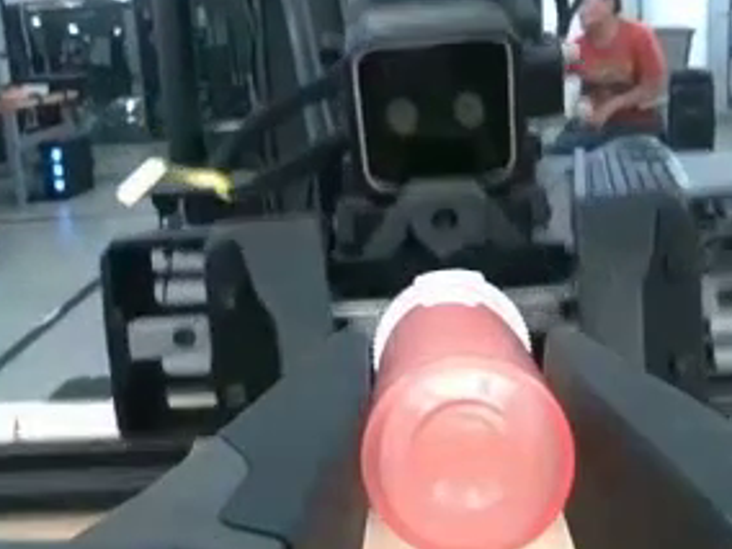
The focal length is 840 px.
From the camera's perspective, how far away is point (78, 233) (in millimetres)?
5202

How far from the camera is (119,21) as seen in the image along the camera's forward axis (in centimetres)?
562.0

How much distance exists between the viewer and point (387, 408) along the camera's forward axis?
0.291 ft

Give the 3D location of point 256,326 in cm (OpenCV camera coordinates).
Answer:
(-2.7, 1.3, 20.9)

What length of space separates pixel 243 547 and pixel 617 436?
1.57 inches

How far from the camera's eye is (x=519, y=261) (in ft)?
0.743

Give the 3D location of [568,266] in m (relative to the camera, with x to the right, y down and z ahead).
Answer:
(0.054, -0.002, 0.222)

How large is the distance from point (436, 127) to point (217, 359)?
0.281ft

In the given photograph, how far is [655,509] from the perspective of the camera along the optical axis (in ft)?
0.241

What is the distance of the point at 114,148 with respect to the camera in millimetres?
5774

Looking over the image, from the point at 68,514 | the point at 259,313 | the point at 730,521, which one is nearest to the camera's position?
the point at 730,521

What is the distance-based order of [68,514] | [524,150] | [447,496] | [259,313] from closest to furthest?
[447,496], [259,313], [524,150], [68,514]

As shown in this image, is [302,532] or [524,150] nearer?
[302,532]

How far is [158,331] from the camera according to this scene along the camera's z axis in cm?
24.1

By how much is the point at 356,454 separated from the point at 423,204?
14.1 cm

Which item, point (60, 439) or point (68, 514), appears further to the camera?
point (60, 439)

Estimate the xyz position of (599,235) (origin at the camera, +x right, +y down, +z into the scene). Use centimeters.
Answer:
(5.5, -0.9, 19.7)

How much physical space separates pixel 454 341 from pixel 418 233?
0.131 metres

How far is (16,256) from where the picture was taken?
190.29 inches

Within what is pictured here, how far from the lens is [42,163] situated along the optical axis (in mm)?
5512

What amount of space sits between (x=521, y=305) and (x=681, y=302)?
0.135ft

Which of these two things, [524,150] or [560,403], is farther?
[524,150]

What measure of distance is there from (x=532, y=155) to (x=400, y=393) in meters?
0.157
